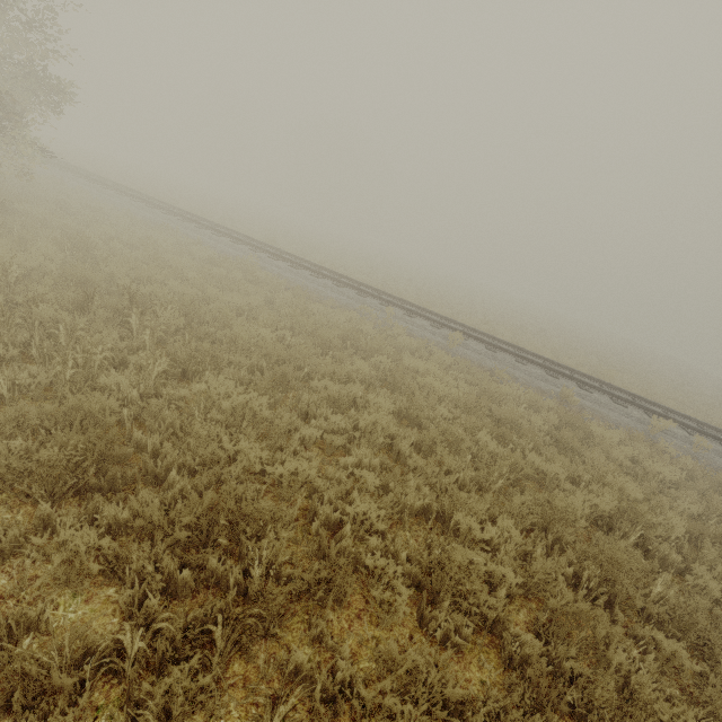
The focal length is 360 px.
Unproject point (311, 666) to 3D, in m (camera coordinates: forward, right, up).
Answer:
(2.90, -0.39, -2.45)

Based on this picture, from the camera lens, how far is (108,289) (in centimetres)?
786

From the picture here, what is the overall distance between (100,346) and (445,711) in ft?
17.8

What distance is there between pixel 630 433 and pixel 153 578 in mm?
11827

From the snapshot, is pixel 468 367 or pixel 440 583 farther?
pixel 468 367

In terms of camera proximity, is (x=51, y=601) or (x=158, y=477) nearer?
(x=51, y=601)

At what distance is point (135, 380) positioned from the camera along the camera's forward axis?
4898 millimetres

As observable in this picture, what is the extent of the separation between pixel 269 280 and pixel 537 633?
38.9ft

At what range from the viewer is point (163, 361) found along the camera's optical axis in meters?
5.27

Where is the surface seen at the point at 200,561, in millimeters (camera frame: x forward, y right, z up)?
(3143, -1399, -1743)

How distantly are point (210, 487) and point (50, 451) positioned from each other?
146 cm

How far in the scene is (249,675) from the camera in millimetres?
2719

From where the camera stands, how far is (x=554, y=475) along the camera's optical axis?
6.72 metres

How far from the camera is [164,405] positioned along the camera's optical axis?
5.05 metres

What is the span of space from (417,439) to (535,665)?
3.38m

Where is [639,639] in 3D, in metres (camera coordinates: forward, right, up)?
(4.08, 3.14, -3.14)

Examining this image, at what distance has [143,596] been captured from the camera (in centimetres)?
282

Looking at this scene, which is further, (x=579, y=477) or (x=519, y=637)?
(x=579, y=477)

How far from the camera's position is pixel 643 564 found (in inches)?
185

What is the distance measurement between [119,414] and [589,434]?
32.8 feet

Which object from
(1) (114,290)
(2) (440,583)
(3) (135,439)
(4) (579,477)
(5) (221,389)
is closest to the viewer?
(2) (440,583)

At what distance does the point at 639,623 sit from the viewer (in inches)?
160

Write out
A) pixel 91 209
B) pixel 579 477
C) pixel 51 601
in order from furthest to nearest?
pixel 91 209 > pixel 579 477 > pixel 51 601
